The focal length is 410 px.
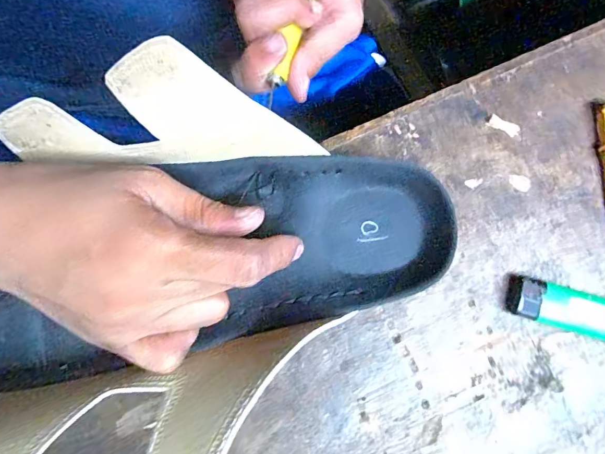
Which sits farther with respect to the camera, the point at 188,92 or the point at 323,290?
the point at 323,290

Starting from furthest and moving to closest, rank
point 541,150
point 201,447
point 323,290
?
point 541,150, point 323,290, point 201,447

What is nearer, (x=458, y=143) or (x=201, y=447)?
(x=201, y=447)

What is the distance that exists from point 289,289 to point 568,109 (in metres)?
0.21

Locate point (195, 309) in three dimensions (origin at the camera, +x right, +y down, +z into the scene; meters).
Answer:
(-0.049, 0.038, 0.203)

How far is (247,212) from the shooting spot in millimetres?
207

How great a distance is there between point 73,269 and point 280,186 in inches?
4.07

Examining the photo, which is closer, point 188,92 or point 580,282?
point 188,92

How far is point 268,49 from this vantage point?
22.6 centimetres

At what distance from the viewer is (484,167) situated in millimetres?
246

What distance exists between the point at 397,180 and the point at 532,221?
0.301 ft

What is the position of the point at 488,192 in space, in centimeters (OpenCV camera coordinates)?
(11.5, -2.1, 24.4)

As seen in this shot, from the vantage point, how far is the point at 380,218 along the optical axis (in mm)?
229

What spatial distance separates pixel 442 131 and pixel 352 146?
58 mm

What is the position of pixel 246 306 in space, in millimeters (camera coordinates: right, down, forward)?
(-28, 40, 219)

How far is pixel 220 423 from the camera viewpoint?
17.1 centimetres

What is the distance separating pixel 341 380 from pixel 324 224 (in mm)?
87

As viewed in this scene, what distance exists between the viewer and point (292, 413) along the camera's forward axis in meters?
0.23

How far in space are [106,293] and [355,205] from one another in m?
0.13

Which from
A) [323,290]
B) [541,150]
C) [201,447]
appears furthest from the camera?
[541,150]

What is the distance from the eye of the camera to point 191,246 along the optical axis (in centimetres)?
18.0

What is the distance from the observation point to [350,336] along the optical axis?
0.778 feet

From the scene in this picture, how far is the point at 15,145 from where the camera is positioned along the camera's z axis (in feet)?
0.71
